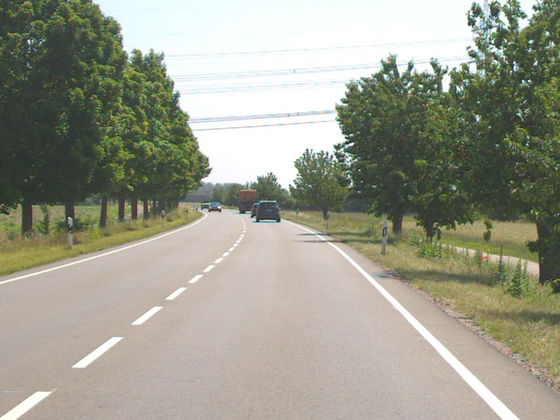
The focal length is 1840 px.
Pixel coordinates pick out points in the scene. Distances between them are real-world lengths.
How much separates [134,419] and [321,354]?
19.2 feet

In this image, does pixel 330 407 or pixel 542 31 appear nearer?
pixel 330 407

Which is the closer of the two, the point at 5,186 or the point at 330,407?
the point at 330,407

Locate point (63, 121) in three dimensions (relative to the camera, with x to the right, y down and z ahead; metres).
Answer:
(-7.70, -3.12, 65.64)

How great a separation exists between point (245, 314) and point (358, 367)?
7635 mm

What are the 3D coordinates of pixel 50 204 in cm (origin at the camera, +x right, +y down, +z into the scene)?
(-853, -19, 6875)

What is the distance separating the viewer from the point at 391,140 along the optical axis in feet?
247

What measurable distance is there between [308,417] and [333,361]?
15.2 ft

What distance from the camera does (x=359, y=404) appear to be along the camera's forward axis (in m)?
13.9

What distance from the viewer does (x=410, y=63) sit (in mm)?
75736

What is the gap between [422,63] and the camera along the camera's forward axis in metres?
76.6

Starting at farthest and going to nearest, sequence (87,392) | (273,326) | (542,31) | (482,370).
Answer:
1. (542,31)
2. (273,326)
3. (482,370)
4. (87,392)

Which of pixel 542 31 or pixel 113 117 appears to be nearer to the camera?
pixel 542 31

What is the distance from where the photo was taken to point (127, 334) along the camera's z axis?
68.2ft

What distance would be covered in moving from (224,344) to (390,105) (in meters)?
56.5

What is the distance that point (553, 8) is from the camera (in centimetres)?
4080

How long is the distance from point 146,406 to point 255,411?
0.92 metres

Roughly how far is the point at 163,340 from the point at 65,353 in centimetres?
181

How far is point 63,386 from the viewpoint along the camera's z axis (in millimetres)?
15087

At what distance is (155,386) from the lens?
15.1 meters

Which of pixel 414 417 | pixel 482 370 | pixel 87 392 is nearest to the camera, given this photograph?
pixel 414 417

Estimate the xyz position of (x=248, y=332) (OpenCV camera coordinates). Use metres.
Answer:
(-0.36, 1.40, 21.16)

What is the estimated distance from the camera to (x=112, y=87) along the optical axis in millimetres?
66621
